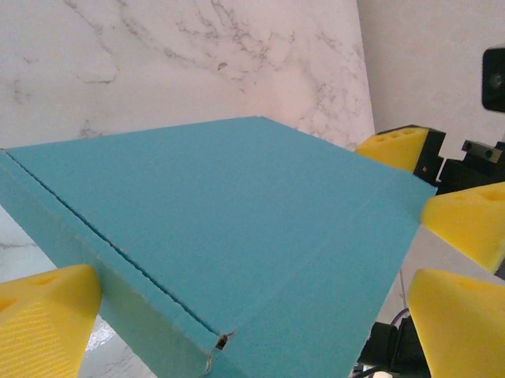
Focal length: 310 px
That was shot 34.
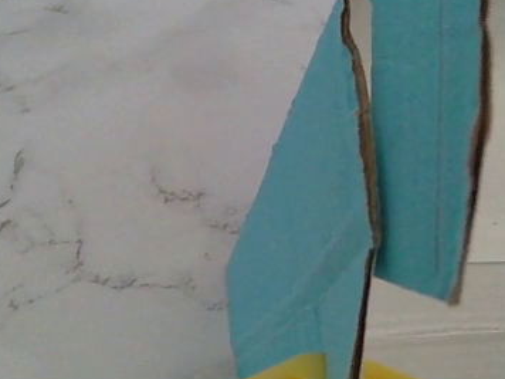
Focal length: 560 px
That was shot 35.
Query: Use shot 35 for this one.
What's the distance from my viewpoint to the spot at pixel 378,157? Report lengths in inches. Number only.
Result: 3.0
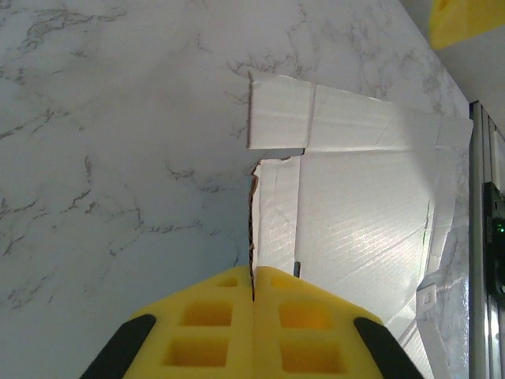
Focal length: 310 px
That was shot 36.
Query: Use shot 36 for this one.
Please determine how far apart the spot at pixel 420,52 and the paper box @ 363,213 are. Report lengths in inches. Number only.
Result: 17.8
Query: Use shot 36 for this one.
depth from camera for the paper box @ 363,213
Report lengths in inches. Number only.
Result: 6.7
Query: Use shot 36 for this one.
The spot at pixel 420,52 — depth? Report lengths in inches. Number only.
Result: 19.5
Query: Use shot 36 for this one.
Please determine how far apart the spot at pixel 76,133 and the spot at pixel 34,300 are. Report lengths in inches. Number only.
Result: 3.2
